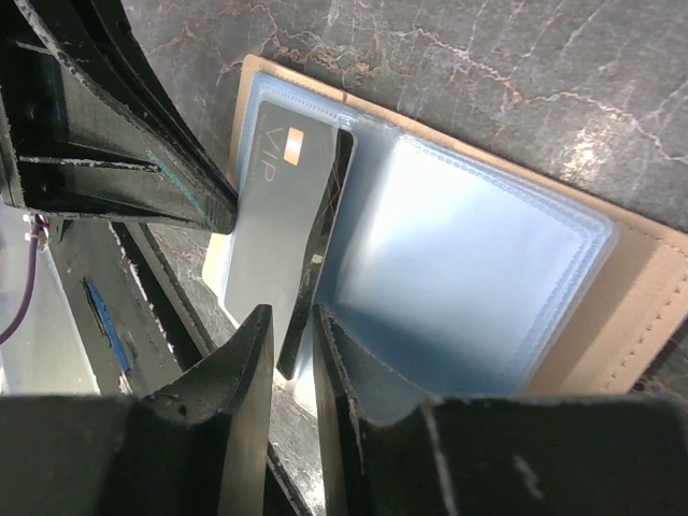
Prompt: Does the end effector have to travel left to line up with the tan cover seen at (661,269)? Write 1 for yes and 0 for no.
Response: 0

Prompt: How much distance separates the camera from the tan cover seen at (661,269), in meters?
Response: 0.090 m

